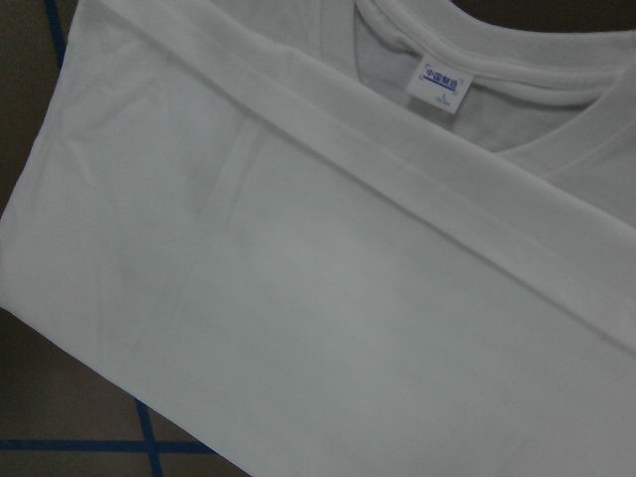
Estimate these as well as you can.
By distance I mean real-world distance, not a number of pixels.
Tell me how far it is between the spot at pixel 595,331 and the spot at pixel 282,94.
Answer: 0.231 metres
Report the depth value at the spot at pixel 454,418.
Answer: 0.290 metres
Find the depth of the spot at pixel 463,88.
Answer: 0.261 metres
What depth would a depth sensor at the camera report for the spot at pixel 522,267?
Answer: 0.266 metres
distance camera the spot at pixel 282,94
Answer: 0.290 metres
The spot at pixel 7,347 nearer to the lens than the spot at pixel 424,23? Write 1 for yes and 0 for no.
Answer: 0
the spot at pixel 595,331 further than 0.6 metres from cam
Write 1 for yes and 0 for no.
Answer: 0
